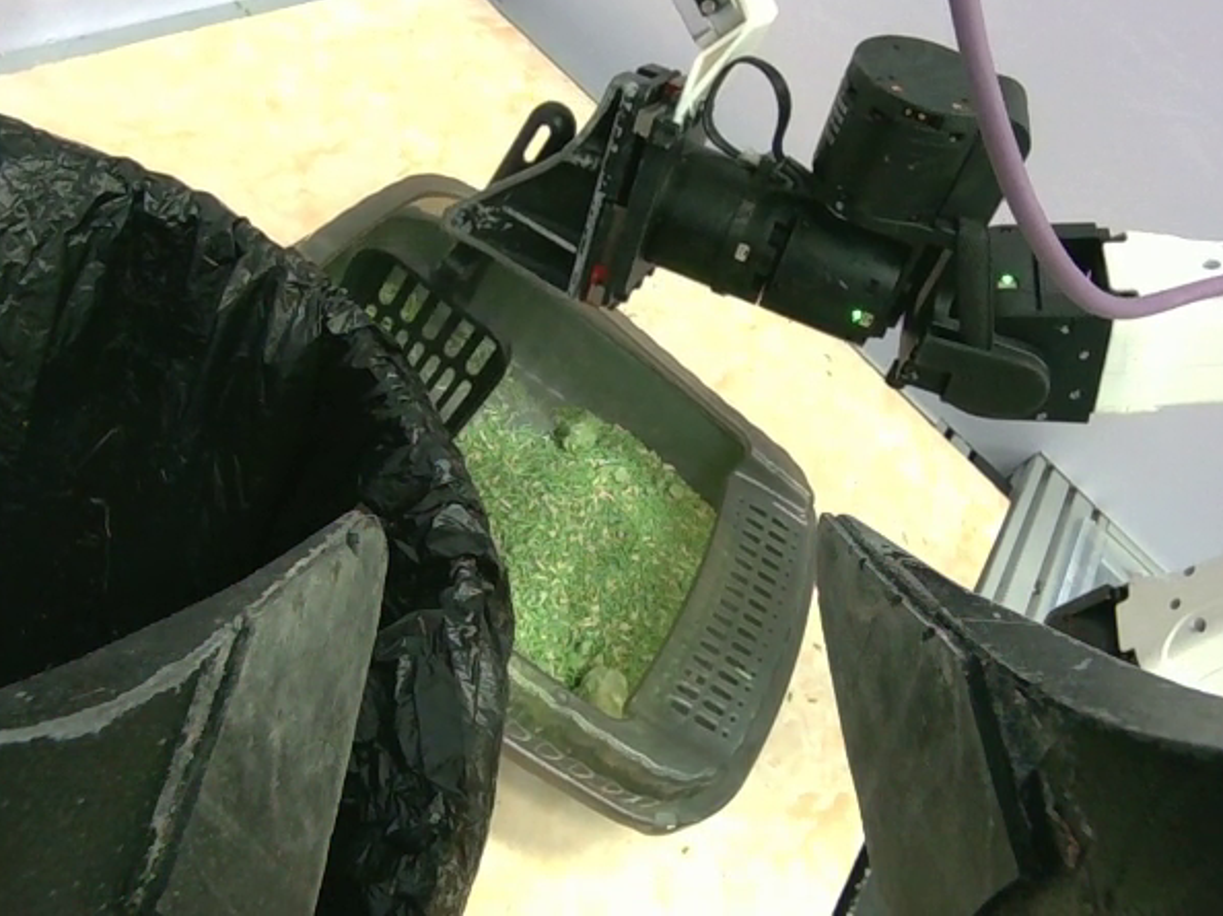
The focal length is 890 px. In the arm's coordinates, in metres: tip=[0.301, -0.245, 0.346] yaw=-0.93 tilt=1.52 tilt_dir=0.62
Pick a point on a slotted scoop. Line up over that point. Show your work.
Slotted scoop: at (427, 334)
Where the gripper would land: (516, 633)
Gap right in the image ~ 0.005 m (measured parallel to the ground, though from here the point appears left of the landing spot)
Gap up in the image ~ 0.279 m
Image right, in the arm's axes = (cos(yaw), sin(yaw)) = (cos(-0.93), sin(-0.93)) = (0.598, -0.802)
Image up, in the arm's axes = (-sin(yaw), cos(yaw)) = (0.802, 0.598)
Move = gap right * image right + gap up * image up = 0.005 * (0.598, -0.802) + 0.279 * (0.802, 0.598) = (0.227, 0.163) m
Goal = tip + move = (0.301, -0.245) + (0.227, 0.163) = (0.528, -0.082) m
Length of the move = sqrt(0.227**2 + 0.163**2) = 0.279 m
Lined up before the move (within 0.02 m)? 0.279 >= 0.02, so no
